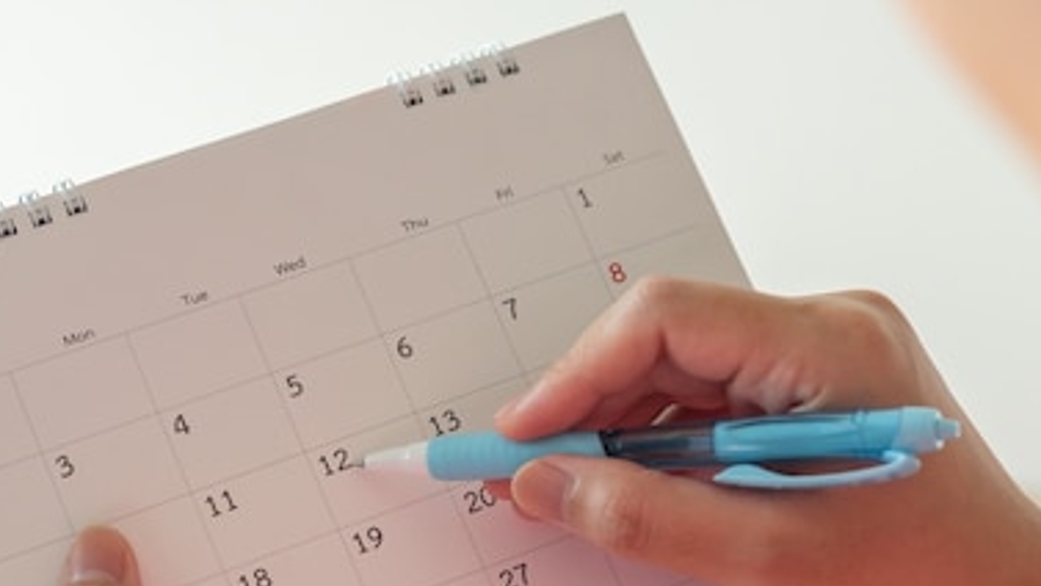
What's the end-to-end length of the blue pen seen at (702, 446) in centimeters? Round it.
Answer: 14cm
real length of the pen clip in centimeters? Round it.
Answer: 5cm
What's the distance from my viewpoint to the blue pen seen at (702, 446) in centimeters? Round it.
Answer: 77cm
